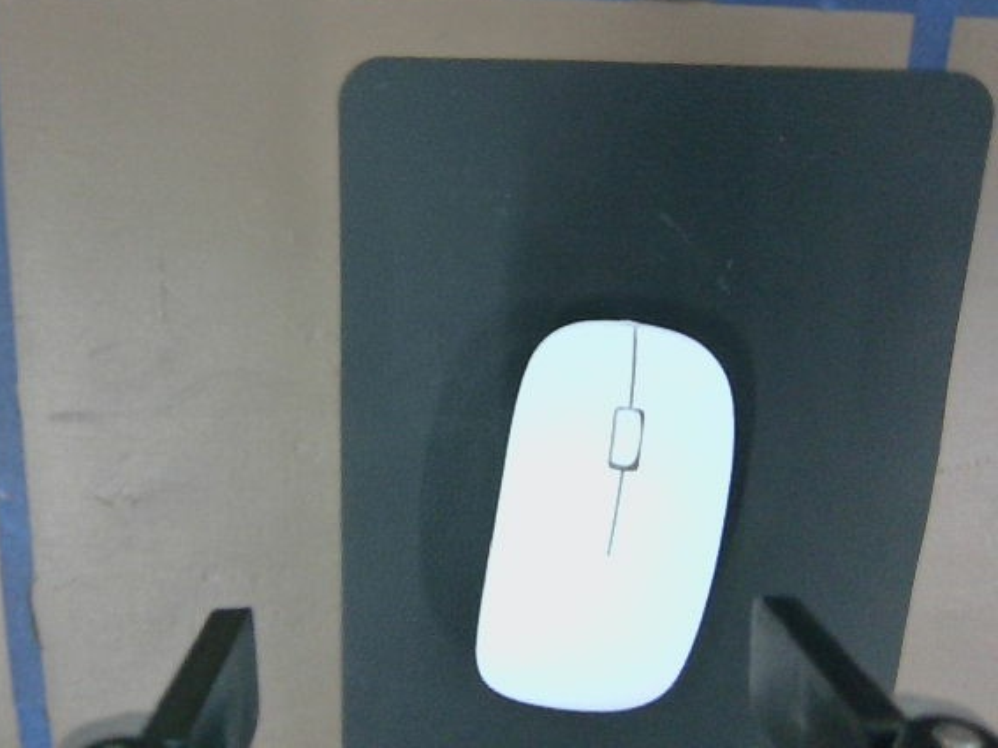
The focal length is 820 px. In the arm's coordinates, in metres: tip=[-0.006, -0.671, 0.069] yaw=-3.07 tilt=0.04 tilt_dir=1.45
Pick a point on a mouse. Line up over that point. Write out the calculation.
Mouse: at (616, 474)
Spot straight below the gripper: (483, 492)
Offset right in the image ≈ 0.033 m
Offset up in the image ≈ 0.012 m
Image right, in the arm's axes = (cos(yaw), sin(yaw)) = (cos(-3.07), sin(-3.07)) = (-0.997, -0.072)
Image up, in the arm's axes = (-sin(yaw), cos(yaw)) = (0.072, -0.997)
Move = offset right · image right + offset up · image up = 0.033 · (-0.997, -0.072) + 0.012 · (0.072, -0.997) = (-0.032, -0.014) m
New position = tip + move = (-0.006, -0.671) + (-0.032, -0.014) = (-0.038, -0.685) m
Distance to move = √((-0.032)² + (-0.014)²) = 0.035 m
Already lined up (within 0.02 m)? 0.035 ≥ 0.02, so no
